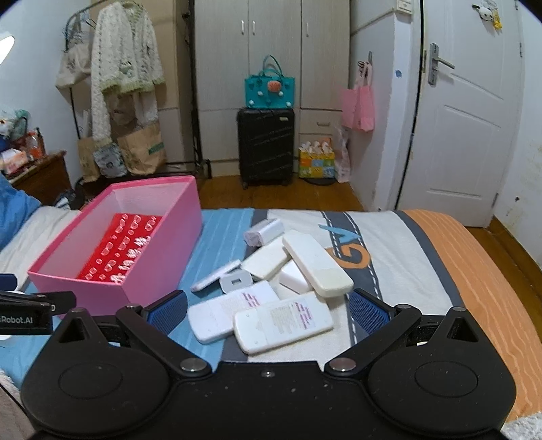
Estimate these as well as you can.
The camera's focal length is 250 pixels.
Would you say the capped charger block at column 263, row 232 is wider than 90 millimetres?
no
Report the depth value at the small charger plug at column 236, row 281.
334 millimetres
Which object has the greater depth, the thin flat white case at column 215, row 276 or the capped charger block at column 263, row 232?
the capped charger block
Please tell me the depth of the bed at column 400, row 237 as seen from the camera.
453 millimetres
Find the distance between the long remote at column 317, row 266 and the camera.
333 millimetres
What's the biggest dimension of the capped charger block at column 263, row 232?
72 millimetres
